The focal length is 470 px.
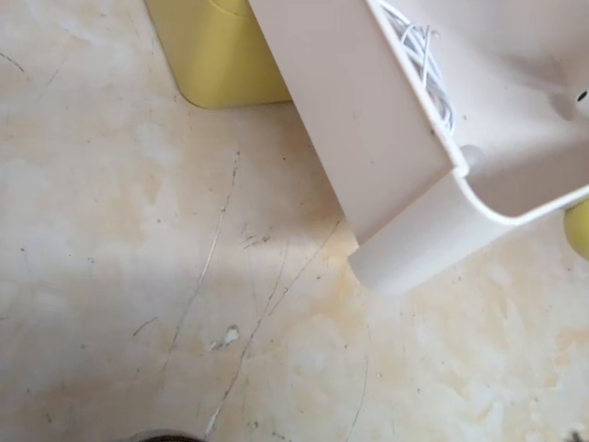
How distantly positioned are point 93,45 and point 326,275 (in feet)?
0.524

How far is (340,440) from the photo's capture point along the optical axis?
21.0 cm

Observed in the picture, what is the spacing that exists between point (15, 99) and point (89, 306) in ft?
0.312

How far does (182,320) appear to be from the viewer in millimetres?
207

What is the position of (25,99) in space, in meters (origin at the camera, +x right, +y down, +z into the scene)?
(-0.118, -0.051, 0.222)

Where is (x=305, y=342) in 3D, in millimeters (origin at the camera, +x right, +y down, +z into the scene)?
(6, 52, 222)

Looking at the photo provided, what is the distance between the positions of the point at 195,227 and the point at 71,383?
76 mm

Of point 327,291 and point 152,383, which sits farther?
point 327,291

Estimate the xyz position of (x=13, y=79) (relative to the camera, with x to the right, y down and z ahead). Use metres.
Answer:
(-0.124, -0.060, 0.224)

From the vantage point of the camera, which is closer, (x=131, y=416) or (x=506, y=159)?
(x=131, y=416)

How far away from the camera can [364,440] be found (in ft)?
0.701

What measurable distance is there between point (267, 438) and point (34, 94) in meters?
0.175

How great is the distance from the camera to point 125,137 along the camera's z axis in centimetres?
23.3

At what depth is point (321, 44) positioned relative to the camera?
0.151 meters

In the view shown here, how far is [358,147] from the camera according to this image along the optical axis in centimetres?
14.6

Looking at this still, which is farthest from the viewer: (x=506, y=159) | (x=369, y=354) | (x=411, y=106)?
(x=369, y=354)

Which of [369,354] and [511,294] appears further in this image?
[511,294]

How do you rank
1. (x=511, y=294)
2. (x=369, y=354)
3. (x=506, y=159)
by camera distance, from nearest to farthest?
(x=506, y=159), (x=369, y=354), (x=511, y=294)

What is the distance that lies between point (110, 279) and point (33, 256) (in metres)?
0.029

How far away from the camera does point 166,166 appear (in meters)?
0.234

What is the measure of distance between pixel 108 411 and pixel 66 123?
0.391 feet

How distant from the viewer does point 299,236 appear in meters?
0.245

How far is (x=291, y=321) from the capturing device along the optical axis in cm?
22.4
